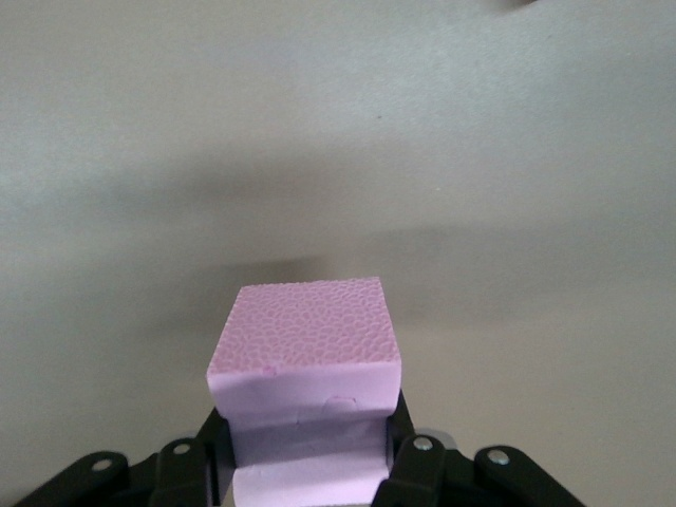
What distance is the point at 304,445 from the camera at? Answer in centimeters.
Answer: 13.0
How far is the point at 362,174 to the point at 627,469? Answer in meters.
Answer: 0.310
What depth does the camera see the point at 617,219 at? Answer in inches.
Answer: 10.1
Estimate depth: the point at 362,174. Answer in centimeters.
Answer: 24.6
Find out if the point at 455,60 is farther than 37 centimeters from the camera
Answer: No
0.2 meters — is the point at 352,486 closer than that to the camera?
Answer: Yes
